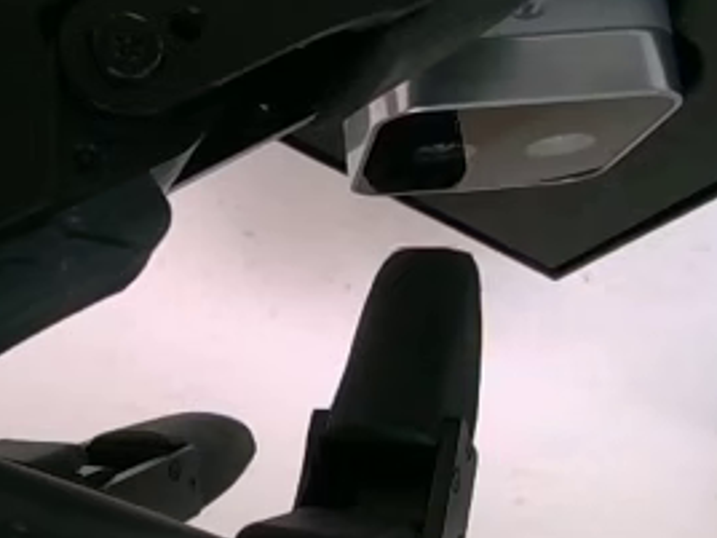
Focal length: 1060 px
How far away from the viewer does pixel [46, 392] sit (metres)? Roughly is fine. 0.50 metres
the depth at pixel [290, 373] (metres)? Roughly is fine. 0.39 metres
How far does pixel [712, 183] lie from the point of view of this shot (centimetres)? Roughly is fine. 17 centimetres
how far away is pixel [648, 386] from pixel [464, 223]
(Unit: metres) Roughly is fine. 0.15 metres
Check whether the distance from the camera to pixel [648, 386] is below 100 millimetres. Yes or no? no
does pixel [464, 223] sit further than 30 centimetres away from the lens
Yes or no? no
